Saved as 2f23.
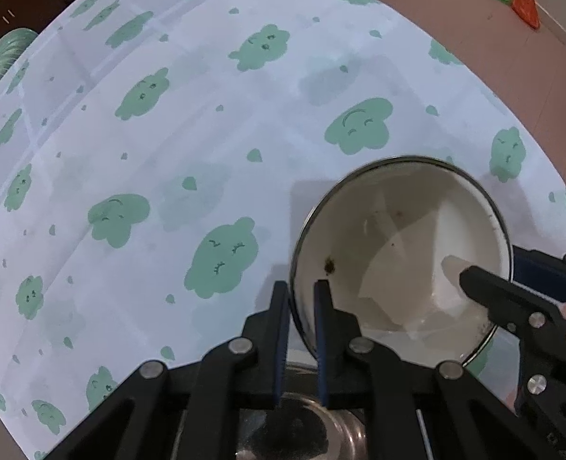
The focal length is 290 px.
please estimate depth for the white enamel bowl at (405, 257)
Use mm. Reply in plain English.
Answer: The distance between the lens and the white enamel bowl at (405, 257) is 153 millimetres.
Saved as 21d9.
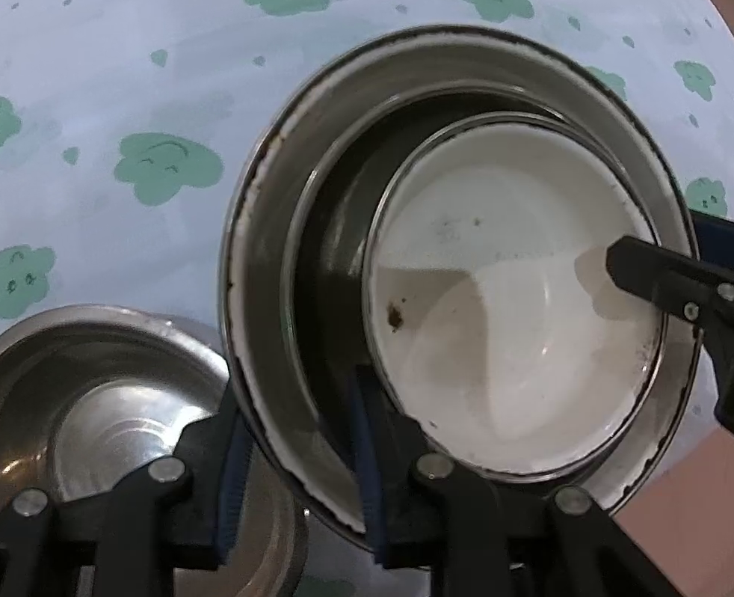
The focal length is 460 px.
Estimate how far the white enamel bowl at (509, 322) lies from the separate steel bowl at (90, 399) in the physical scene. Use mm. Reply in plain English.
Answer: The real-world distance between the separate steel bowl at (90, 399) and the white enamel bowl at (509, 322) is approximately 208 millimetres.
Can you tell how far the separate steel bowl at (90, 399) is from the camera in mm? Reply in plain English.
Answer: From where the picture was taken, the separate steel bowl at (90, 399) is about 207 millimetres away.
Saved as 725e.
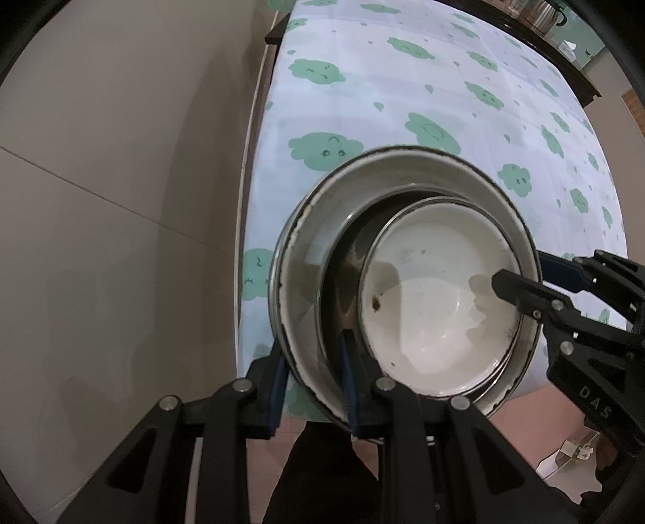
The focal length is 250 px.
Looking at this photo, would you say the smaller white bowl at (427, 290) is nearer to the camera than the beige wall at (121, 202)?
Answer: Yes.
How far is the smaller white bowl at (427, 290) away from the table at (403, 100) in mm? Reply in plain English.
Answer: From the smaller white bowl at (427, 290) to the table at (403, 100) it is 213 millimetres.
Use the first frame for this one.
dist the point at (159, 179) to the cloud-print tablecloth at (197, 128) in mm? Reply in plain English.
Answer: The distance from the point at (159, 179) to the cloud-print tablecloth at (197, 128) is 54 millimetres.
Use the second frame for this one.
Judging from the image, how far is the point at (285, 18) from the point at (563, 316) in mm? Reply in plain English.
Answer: As the crow flies, the point at (285, 18) to the point at (563, 316) is 246 millimetres.
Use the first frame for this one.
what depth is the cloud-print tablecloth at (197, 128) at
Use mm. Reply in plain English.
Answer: The cloud-print tablecloth at (197, 128) has a depth from the camera of 232 millimetres.
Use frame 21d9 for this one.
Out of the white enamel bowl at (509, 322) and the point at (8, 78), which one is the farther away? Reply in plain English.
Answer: Of the pair the white enamel bowl at (509, 322) and the point at (8, 78), the one farther out is the point at (8, 78).
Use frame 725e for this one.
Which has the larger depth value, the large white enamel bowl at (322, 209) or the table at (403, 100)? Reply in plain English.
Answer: Of the pair the large white enamel bowl at (322, 209) and the table at (403, 100), the one farther out is the table.
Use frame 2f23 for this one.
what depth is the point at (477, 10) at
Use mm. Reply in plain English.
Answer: The range from the camera to the point at (477, 10) is 1127 millimetres.
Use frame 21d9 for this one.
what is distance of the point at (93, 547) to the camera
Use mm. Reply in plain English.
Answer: Along the camera's viewing axis, the point at (93, 547) is 63 millimetres out.
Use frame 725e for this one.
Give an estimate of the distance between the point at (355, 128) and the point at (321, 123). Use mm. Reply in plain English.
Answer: The Euclidean distance from the point at (355, 128) to the point at (321, 123) measures 33 millimetres.
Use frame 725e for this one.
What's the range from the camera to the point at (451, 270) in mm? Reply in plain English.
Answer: The image puts the point at (451, 270) at a depth of 149 millimetres.
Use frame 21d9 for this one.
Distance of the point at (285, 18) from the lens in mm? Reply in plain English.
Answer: The point at (285, 18) has a depth from the camera of 256 millimetres.
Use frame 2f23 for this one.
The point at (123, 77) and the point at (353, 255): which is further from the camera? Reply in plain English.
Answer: Ranking the point at (123, 77) and the point at (353, 255) by depth, the farther comes out as the point at (123, 77).
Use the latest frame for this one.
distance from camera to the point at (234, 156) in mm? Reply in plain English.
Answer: The point at (234, 156) has a depth from the camera of 771 millimetres.
